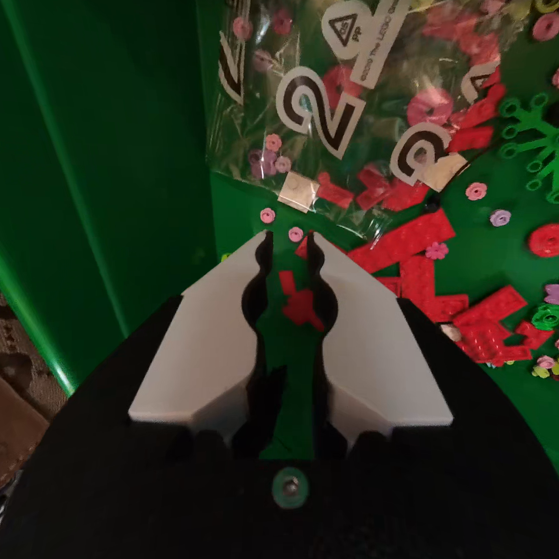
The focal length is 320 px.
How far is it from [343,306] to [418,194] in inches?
3.00

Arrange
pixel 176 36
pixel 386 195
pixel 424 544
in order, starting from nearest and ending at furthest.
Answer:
pixel 424 544 < pixel 176 36 < pixel 386 195

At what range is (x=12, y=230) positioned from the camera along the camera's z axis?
0.079 m

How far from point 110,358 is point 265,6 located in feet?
0.393

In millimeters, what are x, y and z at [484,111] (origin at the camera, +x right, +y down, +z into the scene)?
(76, -62, 112)

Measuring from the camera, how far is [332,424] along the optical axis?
7.7cm

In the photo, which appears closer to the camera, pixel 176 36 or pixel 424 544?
pixel 424 544

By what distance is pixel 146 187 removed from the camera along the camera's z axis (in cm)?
11.9

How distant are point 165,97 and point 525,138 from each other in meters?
0.137

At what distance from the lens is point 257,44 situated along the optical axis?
11.2 cm

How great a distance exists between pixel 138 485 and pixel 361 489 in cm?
3.5

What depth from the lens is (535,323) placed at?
0.532ft

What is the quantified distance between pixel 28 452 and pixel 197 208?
0.119m

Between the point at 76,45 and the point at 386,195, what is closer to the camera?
the point at 76,45

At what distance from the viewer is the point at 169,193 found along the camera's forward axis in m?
0.132

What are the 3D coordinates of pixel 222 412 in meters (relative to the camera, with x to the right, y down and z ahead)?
(-0.012, 0.028, 0.069)

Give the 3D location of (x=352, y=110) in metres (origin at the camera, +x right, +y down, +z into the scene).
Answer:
(0.025, -0.057, 0.104)

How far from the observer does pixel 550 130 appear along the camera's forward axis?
0.109 meters

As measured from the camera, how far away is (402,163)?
0.380ft

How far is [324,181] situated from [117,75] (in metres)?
0.084

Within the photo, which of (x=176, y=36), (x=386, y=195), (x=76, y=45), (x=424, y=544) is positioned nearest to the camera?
(x=424, y=544)

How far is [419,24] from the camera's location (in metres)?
0.099

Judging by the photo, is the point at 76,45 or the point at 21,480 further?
the point at 76,45
